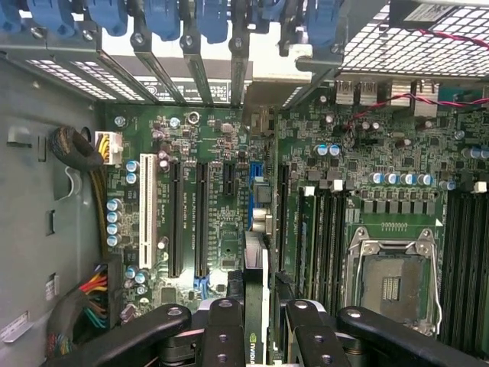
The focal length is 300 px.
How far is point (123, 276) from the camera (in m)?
0.23
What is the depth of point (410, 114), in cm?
21.3
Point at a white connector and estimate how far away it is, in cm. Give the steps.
Pixel: (148, 160)
Endpoints: (148, 154), (148, 268)
Size in pixels = 268 − 154 = 114 px
True size ≈ 8.5 cm
Depth = focal length × true size / size in pixels = 300 × 8.5 / 114 = 22.4 cm
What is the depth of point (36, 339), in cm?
16.3
